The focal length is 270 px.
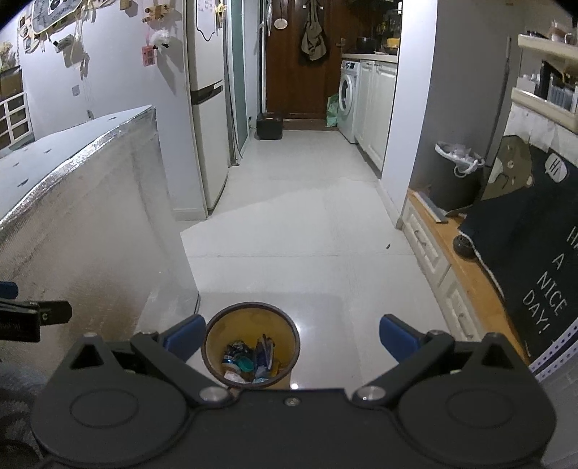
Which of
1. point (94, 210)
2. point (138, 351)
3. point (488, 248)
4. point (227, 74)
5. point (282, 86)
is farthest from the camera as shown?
point (282, 86)

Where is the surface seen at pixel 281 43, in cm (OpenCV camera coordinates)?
(-16.6, -235.3, 238.2)

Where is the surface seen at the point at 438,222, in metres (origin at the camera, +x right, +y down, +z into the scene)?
(0.628, -0.120, 1.061)

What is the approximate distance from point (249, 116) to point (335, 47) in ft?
4.419

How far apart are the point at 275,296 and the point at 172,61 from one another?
1151mm

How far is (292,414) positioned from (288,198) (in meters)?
1.646

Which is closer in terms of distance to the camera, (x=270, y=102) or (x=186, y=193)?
(x=186, y=193)

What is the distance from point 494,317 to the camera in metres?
0.686

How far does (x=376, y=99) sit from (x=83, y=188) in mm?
1919

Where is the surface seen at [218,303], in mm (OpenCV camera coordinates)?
(-311, 217, 1038)

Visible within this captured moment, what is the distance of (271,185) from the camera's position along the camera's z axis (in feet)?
5.845

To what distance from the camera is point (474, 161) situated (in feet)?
3.017

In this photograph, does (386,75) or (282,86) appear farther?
(282,86)

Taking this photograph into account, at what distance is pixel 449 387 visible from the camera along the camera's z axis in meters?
0.052

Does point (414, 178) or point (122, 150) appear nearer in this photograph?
point (122, 150)

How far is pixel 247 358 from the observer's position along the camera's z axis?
756 mm

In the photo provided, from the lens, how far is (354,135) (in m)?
2.387

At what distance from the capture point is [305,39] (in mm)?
2363

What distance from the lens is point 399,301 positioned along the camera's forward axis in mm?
1067

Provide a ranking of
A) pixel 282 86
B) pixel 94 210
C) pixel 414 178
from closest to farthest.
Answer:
pixel 94 210, pixel 414 178, pixel 282 86

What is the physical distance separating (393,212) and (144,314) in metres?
1.357

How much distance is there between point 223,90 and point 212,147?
44.4 cm

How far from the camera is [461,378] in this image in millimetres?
54
